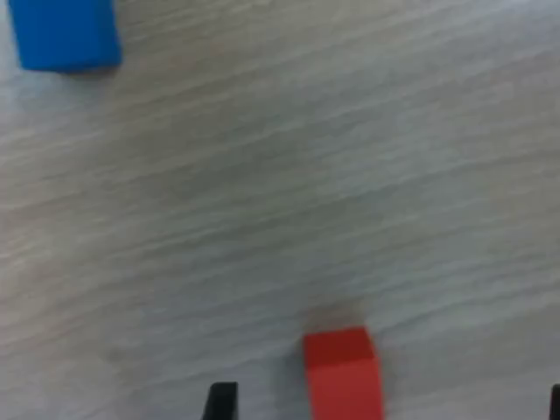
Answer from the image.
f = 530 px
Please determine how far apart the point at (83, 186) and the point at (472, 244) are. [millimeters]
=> I get 148 mm.
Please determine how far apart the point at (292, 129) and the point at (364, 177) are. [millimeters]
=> I get 32 mm.
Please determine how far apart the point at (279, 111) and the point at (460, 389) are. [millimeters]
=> I get 134 mm.
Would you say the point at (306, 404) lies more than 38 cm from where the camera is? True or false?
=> False
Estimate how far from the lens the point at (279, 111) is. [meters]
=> Estimated at 0.194 m.
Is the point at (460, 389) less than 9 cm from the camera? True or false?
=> False
